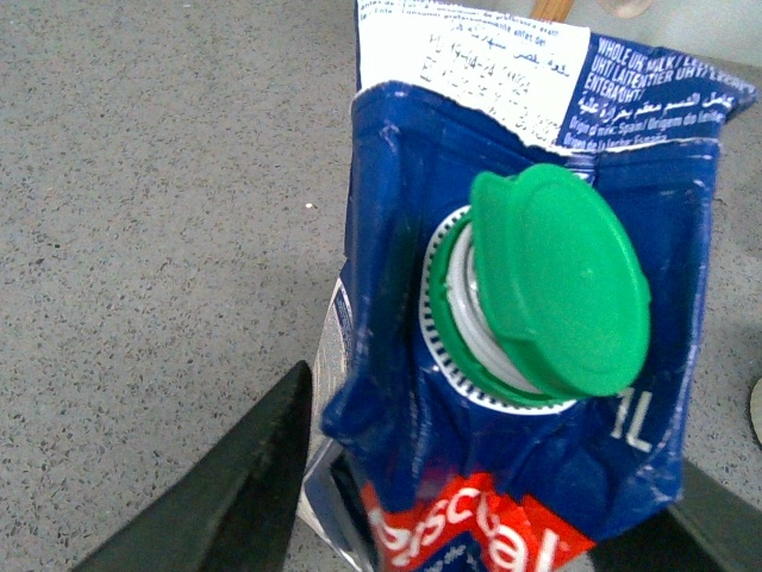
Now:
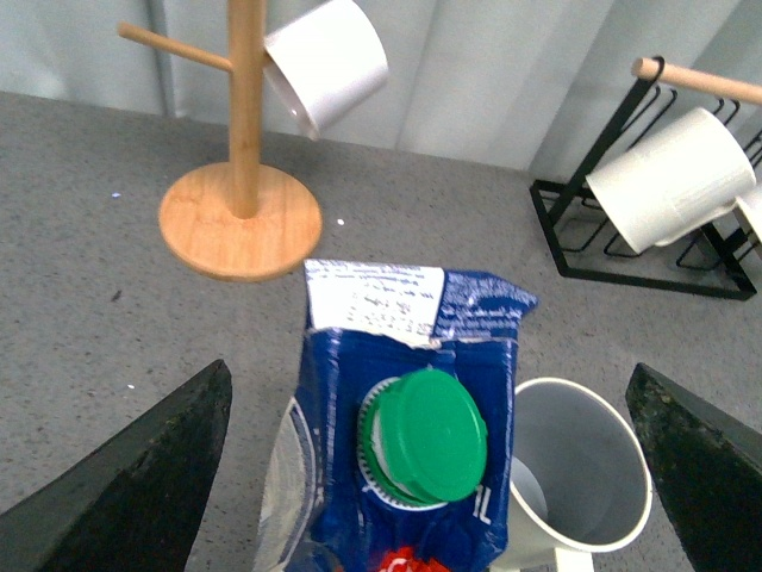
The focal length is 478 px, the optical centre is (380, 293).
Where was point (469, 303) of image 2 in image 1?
moved
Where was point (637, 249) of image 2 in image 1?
out of view
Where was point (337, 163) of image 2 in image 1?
hidden
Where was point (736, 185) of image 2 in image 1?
out of view
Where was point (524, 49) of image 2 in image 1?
out of view
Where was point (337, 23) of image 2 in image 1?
out of view
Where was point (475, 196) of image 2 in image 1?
hidden
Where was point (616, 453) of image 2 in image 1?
out of view
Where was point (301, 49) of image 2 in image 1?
out of view
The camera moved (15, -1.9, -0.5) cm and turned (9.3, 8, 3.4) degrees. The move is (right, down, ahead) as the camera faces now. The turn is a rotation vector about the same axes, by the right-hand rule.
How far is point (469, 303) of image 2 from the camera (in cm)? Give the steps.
Match in image 1: it moved, so can't triangulate
Depth ≈ 13.1 cm
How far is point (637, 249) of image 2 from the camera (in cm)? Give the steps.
Match in image 1: out of view, so can't triangulate
Depth ≈ 40.3 cm
